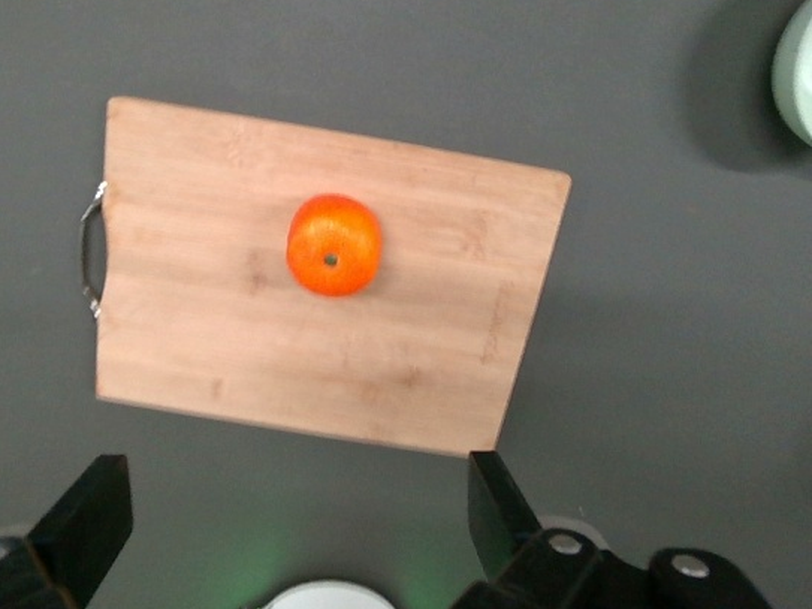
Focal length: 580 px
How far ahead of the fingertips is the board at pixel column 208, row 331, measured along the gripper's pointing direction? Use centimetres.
28.8 centimetres.

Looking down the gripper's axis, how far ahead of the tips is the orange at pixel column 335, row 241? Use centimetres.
21.3 centimetres.

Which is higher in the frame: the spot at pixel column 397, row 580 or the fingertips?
The fingertips.

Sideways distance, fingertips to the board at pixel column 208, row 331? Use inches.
Left: 3.6 inches.

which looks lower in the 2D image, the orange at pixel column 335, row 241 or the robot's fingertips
The robot's fingertips.

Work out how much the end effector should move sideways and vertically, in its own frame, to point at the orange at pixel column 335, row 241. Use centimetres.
Right: 0.8 centimetres, up: 6.3 centimetres.

